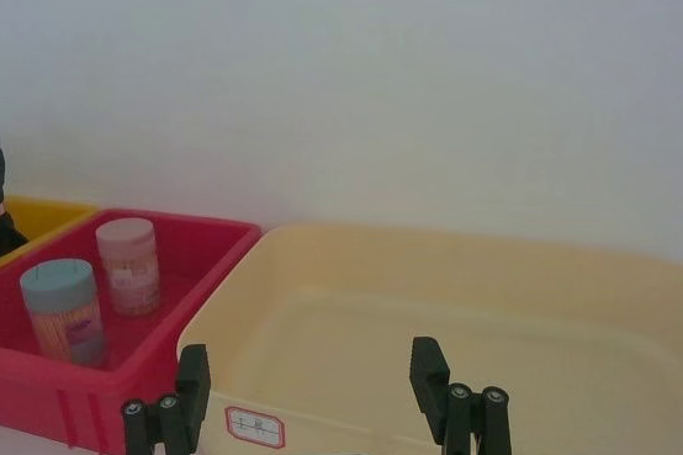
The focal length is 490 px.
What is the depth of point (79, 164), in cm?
51.0
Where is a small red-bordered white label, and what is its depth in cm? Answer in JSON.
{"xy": [253, 423], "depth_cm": 24.2}
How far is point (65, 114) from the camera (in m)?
0.49
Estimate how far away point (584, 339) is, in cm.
40.6
